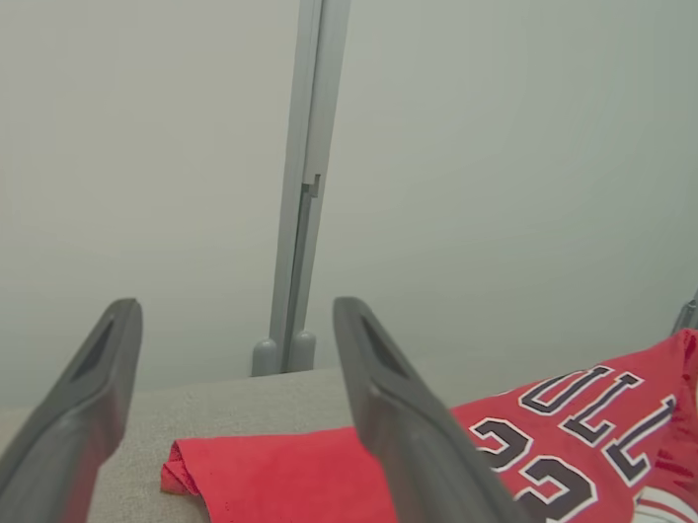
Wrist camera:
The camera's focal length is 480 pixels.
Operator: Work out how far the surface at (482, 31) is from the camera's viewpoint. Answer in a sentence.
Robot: Measured from the camera, the surface at (482, 31) is 73.5 centimetres away.
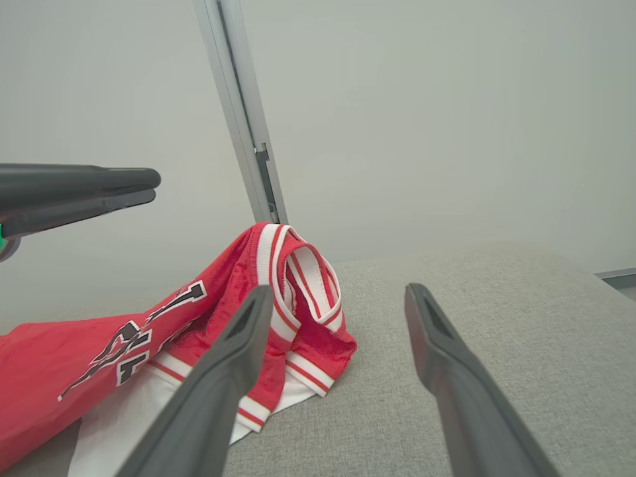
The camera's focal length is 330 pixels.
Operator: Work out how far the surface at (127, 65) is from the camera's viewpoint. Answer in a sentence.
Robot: Measured from the camera, the surface at (127, 65) is 59.4 centimetres away.
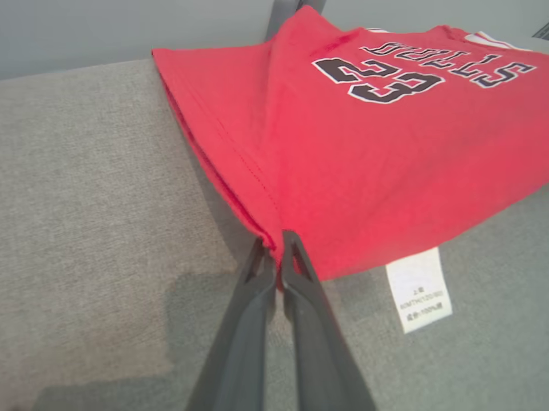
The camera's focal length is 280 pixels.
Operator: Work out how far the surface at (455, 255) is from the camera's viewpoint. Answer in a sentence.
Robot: Measured from the camera, the surface at (455, 255) is 19.8 centimetres away.
